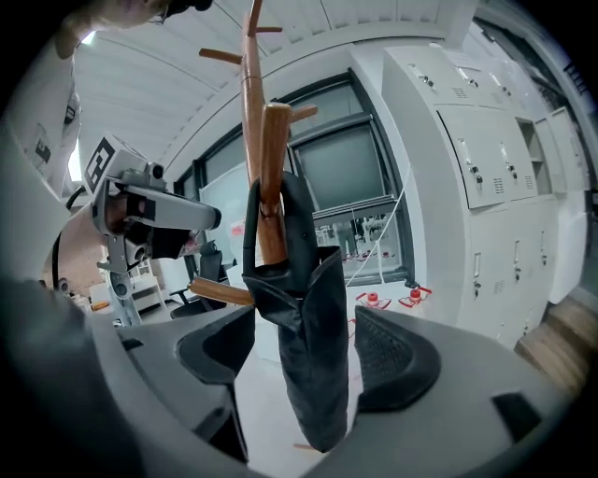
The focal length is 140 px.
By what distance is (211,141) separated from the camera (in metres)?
1.668

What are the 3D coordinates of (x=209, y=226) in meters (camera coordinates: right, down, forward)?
(-0.100, -0.012, 0.138)

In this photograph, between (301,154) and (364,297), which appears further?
(301,154)

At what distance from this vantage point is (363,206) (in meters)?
1.129

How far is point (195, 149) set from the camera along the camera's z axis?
1710 millimetres

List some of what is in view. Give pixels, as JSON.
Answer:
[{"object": "umbrella", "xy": [304, 281]}]

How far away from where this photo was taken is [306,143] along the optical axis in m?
1.262

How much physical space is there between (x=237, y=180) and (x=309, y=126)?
108.9 cm

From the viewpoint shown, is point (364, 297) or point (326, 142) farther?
point (326, 142)

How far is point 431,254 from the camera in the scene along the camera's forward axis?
2.181ft

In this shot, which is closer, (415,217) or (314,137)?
(415,217)

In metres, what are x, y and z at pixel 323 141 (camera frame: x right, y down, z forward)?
(0.232, -0.974, 1.259)

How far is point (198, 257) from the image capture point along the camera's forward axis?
7.480ft

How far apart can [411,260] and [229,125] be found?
2616mm

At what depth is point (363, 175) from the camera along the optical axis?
4.038ft

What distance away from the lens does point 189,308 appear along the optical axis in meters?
1.166

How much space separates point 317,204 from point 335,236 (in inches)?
15.29

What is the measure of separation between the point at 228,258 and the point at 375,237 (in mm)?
1919
